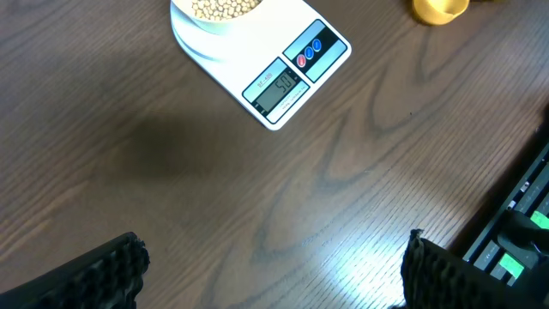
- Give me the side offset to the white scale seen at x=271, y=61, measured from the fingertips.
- My estimate is 0.7 centimeters left.
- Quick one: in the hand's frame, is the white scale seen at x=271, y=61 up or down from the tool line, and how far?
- Moving 2.4 centimeters up aligns it.
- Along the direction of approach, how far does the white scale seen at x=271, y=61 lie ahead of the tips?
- About 28.8 centimeters.
